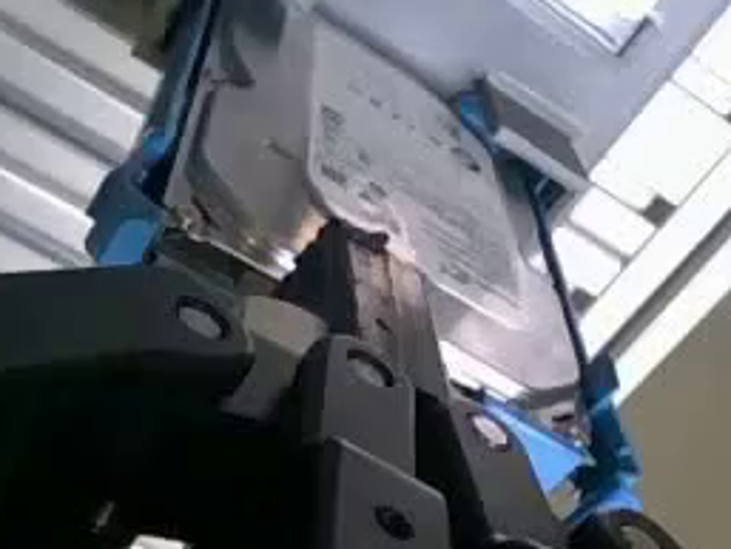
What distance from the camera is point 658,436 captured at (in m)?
1.47

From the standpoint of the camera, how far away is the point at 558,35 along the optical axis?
12.98 inches

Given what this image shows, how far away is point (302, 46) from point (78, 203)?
0.379 feet

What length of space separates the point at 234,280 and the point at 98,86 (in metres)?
0.17

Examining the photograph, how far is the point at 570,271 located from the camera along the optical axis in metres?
0.39

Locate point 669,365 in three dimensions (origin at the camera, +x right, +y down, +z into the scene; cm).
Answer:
(37.7, 11.4, 141.4)

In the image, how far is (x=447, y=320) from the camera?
0.744 ft

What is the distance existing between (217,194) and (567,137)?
6.29 inches

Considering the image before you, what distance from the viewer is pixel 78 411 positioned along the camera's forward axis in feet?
0.32

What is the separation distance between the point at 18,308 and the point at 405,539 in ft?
0.13

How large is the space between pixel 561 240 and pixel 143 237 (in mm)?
217

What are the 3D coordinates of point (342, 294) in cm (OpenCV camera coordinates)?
(-0.3, 0.3, 14.7)

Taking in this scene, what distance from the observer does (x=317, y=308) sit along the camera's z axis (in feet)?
0.49

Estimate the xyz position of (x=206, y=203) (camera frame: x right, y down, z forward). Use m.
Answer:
(-0.029, -0.013, 0.208)

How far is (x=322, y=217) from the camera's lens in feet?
0.74

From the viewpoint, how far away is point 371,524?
0.09 metres

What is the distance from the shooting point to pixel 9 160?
362mm

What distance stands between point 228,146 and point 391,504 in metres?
0.14
